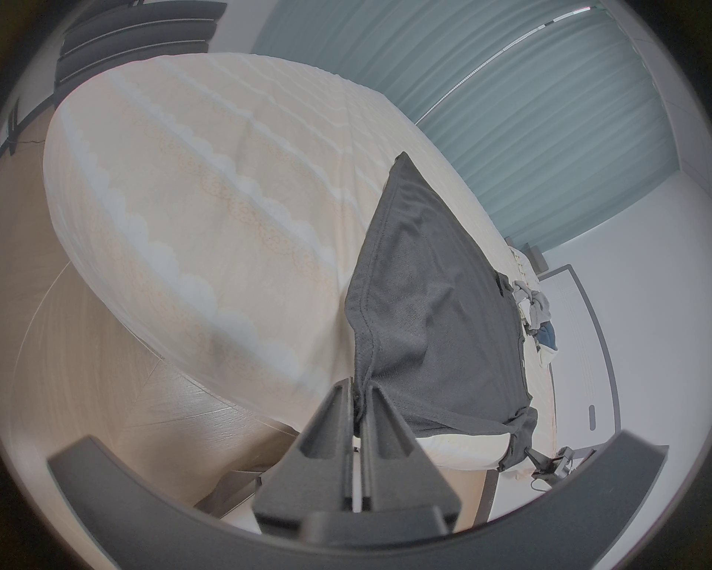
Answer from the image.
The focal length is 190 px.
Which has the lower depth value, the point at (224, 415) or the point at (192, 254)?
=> the point at (192, 254)
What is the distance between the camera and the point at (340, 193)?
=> roughly 18.0 cm
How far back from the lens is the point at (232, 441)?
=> roughly 33.4 cm
